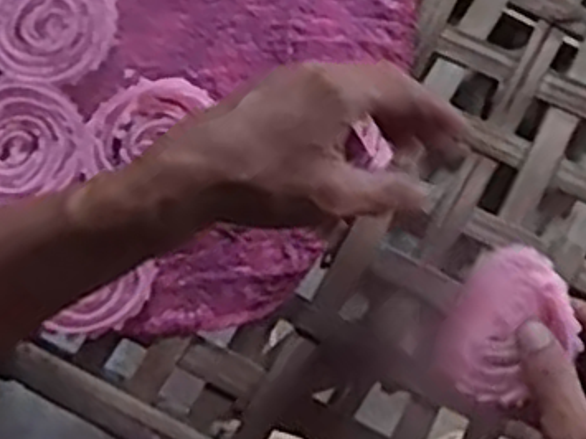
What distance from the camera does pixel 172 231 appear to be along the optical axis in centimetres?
44.3

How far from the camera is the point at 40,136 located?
56.1 cm

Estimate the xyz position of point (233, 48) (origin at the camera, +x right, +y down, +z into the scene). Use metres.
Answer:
(-0.034, -0.099, 0.571)

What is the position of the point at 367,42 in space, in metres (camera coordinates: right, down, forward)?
(0.043, -0.102, 0.564)

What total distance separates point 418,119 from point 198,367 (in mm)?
179

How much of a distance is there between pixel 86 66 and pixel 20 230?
0.163 metres

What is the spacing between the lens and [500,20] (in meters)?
0.568

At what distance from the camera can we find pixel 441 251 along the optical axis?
550mm

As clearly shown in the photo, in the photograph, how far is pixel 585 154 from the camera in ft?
1.832

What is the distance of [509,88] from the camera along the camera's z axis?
56.2cm

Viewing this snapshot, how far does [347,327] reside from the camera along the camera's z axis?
21.51 inches

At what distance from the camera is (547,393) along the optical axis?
0.449m

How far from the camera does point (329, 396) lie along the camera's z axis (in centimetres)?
53.7

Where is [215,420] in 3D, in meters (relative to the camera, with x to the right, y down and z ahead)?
(-0.039, 0.104, 0.542)
